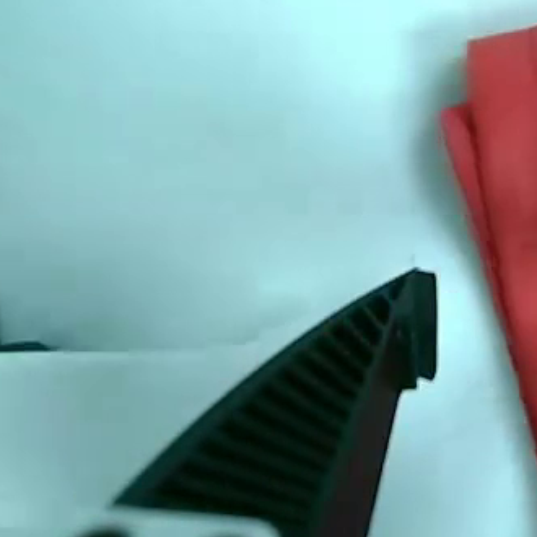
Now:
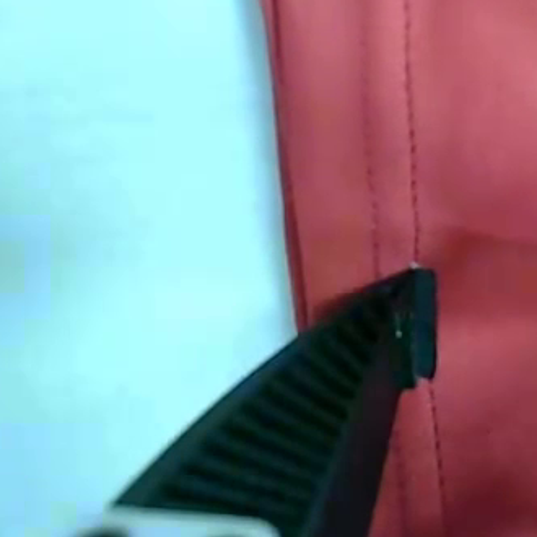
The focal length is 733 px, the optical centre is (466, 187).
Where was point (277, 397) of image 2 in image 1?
on the gripper
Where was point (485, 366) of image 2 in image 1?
out of view
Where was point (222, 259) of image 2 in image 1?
[485, 481]
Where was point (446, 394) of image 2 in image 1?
out of view
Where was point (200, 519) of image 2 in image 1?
on the gripper
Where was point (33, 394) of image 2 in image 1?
out of view
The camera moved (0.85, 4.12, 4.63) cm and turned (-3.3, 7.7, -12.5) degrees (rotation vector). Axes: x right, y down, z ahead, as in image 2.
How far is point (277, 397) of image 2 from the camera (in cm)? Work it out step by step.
Same point in image 1: it moves with the camera, so can't triangulate
Depth by eye ≈ 9.2 cm
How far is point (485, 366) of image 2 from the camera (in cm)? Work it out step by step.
Same point in image 1: out of view, so can't triangulate
Depth by eye ≈ 12.3 cm
